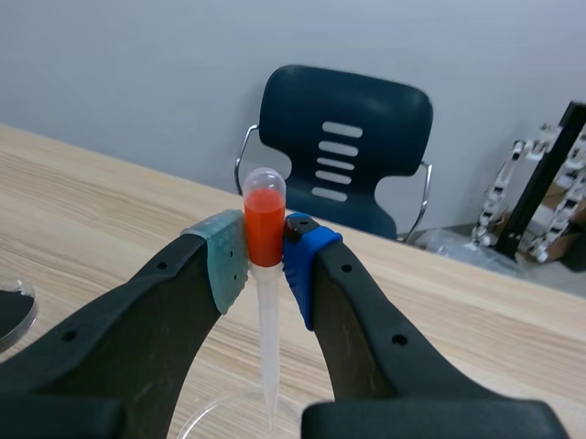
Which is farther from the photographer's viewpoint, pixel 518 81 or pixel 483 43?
pixel 518 81

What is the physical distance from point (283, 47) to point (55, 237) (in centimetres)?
81.1

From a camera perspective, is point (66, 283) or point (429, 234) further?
point (429, 234)

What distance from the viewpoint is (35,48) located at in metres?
0.851

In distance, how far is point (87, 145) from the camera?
1.018 metres

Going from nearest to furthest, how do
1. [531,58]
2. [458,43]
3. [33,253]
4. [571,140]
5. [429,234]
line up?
[33,253] < [458,43] < [531,58] < [571,140] < [429,234]

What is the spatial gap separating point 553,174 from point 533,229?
329 mm

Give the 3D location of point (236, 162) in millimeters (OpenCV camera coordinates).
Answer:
(-167, -150, 971)

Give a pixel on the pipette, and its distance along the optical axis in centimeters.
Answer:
[267, 339], 13.2 centimeters

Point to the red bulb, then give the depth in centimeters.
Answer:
(264,219), 9.4 centimeters

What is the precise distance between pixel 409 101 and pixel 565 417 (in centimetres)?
75.6

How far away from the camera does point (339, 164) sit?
1.036 m

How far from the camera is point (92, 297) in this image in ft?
1.046

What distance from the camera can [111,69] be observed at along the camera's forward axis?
911 mm

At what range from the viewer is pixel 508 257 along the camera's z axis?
1646 millimetres

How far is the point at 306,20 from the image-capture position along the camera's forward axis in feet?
3.139

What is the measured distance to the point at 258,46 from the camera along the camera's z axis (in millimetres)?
965

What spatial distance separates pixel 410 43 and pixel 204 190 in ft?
2.979

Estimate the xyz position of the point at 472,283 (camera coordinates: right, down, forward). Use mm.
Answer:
(196, 75, 403)
